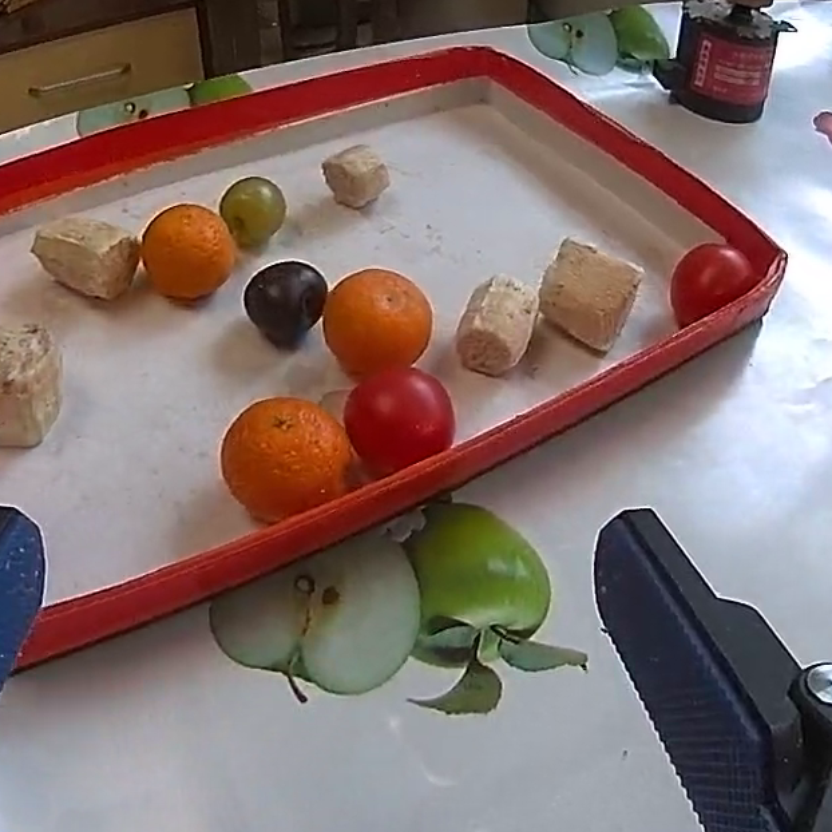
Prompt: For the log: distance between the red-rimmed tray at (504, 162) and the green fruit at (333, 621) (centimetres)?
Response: Around 23.3 cm.

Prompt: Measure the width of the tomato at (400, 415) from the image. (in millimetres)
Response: About 31 mm, judging by the image.

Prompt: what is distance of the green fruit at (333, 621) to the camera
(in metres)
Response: Around 0.210 m.

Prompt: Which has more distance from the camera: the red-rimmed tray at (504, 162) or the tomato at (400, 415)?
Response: The more distant is the red-rimmed tray.

